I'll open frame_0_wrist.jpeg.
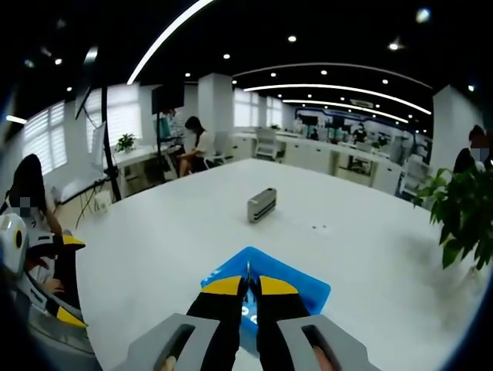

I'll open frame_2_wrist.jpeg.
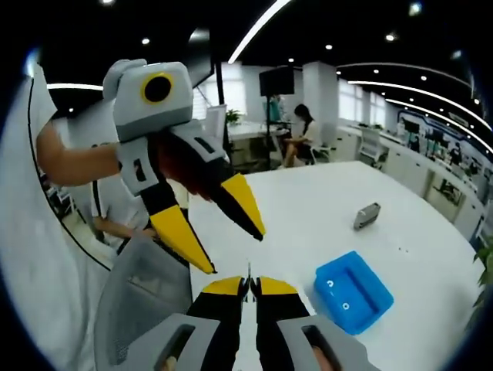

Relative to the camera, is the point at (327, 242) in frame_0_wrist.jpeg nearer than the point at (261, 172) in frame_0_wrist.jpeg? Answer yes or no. Yes.
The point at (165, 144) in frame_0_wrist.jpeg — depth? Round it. Maybe 207 cm.
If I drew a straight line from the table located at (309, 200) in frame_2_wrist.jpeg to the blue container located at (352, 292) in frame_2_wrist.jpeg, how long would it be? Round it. Best guess: 39 cm.
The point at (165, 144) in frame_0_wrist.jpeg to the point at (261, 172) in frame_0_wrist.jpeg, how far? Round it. roughly 185 cm
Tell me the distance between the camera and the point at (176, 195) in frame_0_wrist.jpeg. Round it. Roughly 62 cm.
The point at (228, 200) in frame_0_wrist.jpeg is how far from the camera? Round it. 58 cm.
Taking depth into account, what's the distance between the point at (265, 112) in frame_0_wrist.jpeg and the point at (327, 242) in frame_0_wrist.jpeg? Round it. 646 cm
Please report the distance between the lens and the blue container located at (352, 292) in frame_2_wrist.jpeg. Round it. About 26 cm from the camera.
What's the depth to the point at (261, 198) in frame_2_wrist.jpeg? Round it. Somewhere near 63 cm.
